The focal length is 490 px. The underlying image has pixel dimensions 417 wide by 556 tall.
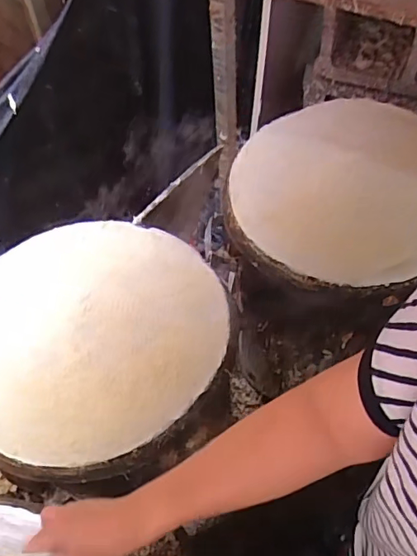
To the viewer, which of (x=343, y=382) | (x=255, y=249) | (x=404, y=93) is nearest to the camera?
(x=343, y=382)

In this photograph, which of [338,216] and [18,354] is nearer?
[18,354]

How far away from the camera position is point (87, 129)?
1.505m

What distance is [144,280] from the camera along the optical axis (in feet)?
2.305

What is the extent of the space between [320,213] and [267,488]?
1.467 ft

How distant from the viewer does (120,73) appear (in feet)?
4.939

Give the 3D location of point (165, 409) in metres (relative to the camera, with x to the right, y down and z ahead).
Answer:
(-0.052, 0.160, 0.576)

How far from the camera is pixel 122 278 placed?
0.704 meters

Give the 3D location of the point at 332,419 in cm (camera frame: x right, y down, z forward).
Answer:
(10.2, 11.7, 38.9)

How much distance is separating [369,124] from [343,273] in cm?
29.7

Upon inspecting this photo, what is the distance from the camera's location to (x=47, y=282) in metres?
0.712

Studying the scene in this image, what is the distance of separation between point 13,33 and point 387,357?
56.15 inches

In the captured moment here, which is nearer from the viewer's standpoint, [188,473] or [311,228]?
[188,473]

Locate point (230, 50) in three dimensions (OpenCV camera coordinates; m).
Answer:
(0.053, -0.503, 1.257)

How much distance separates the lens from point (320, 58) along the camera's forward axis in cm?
107.9

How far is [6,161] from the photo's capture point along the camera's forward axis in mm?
1301

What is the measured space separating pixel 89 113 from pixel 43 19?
242 mm

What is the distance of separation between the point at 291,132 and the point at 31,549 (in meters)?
0.700

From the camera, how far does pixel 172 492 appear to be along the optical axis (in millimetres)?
411

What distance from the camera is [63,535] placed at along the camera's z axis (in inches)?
16.34

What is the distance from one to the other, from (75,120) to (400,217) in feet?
3.344

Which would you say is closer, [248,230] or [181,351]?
[181,351]

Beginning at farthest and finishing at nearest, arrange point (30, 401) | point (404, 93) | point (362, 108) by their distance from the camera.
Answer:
1. point (404, 93)
2. point (362, 108)
3. point (30, 401)
